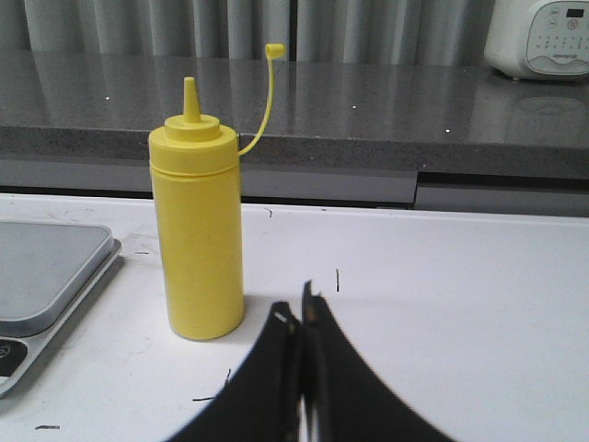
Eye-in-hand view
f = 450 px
**Question:** Is the spot at (176, 333) nearer than 700 mm to the camera or not?
1) Yes
2) No
**Answer:** 1)

**Question:** How much farther away does the spot at (438, 29) sit than the white appliance at pixel (540, 39)?
1) 262 mm
2) 180 mm
3) 381 mm
**Answer:** 1)

**Question:** How far from the camera would you say the spot at (75, 334) is?
1) 858 mm
2) 565 mm
3) 372 mm
**Answer:** 3)

**Question:** What depth would a depth sensor at the camera report for the spot at (130, 165)?
1) 587 mm
2) 375 mm
3) 239 mm
**Answer:** 1)

